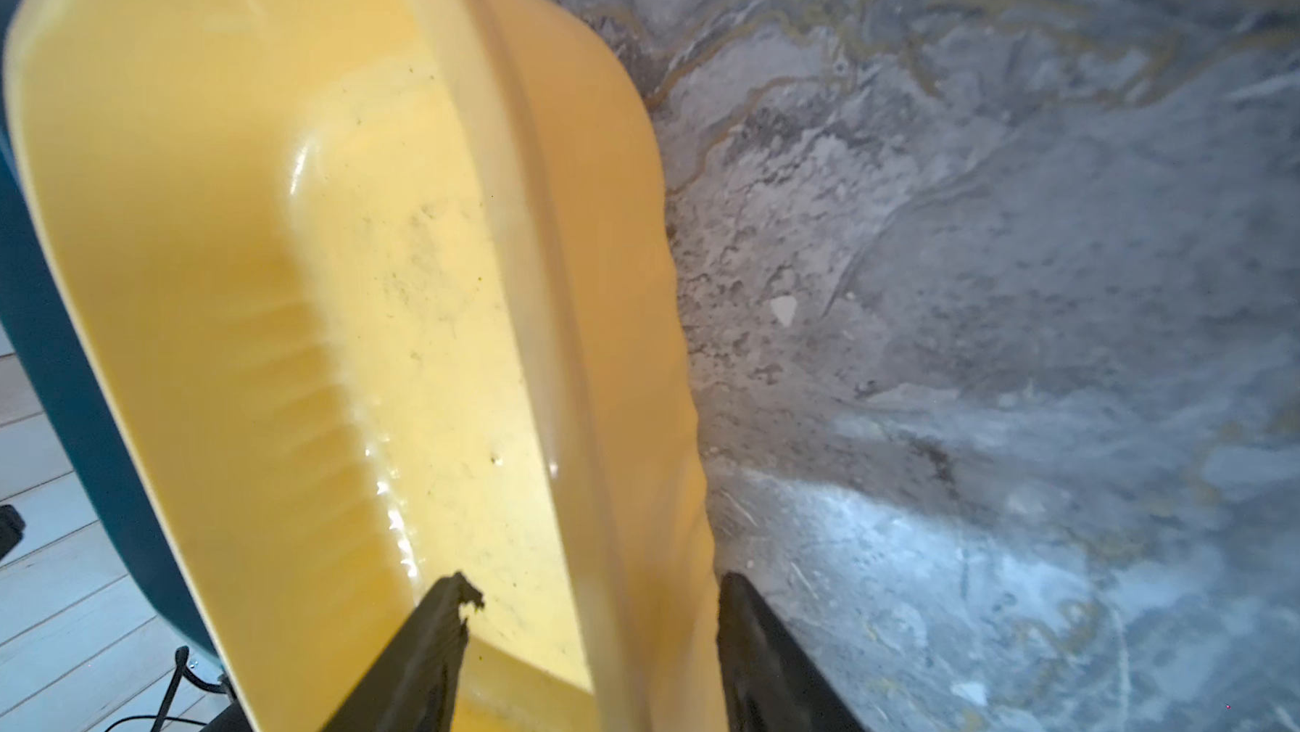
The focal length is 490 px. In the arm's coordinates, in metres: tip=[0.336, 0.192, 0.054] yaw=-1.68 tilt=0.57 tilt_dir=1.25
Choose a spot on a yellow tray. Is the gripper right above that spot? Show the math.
Yellow tray: pixel (339, 163)
Spot straight below the gripper: (686, 492)
Gap right in the image ≈ -0.111 m
Gap up in the image ≈ 0.074 m
Image right, in the arm's axes = (cos(yaw), sin(yaw)) = (cos(-1.68), sin(-1.68)) = (-0.109, -0.994)
Image up, in the arm's axes = (-sin(yaw), cos(yaw)) = (0.994, -0.109)
Move = gap right · image right + gap up · image up = -0.111 · (-0.109, -0.994) + 0.074 · (0.994, -0.109) = (0.086, 0.102) m
Goal = tip + move = (0.336, 0.192) + (0.086, 0.102) = (0.422, 0.294) m
Distance to move = √(0.086² + 0.102²) = 0.133 m
Lined up (within 0.02 m)? 0.133 ≥ 0.02, so no
